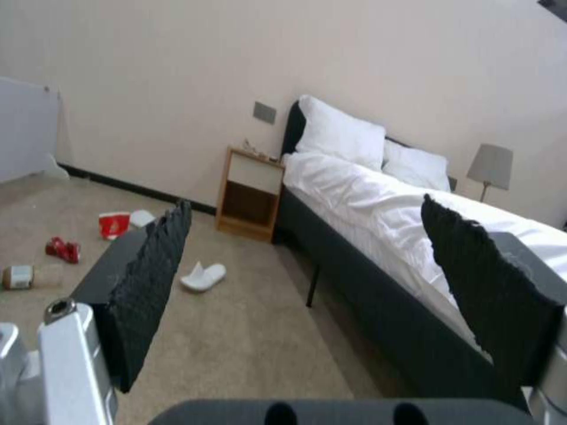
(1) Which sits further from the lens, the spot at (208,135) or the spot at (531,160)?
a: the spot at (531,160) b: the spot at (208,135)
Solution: a
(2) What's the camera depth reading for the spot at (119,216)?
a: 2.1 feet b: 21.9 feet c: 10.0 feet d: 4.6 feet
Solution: d
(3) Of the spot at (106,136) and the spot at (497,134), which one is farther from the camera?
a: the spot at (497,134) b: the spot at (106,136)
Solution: a
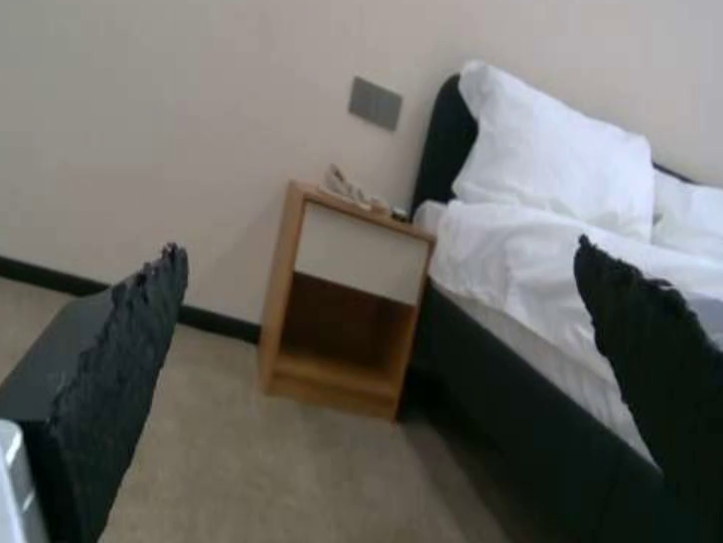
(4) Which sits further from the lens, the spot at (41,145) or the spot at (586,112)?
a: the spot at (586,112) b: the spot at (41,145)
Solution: a
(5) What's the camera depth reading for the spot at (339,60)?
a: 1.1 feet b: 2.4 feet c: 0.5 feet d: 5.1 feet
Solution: d
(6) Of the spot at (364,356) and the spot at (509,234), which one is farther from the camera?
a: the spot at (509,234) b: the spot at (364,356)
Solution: b
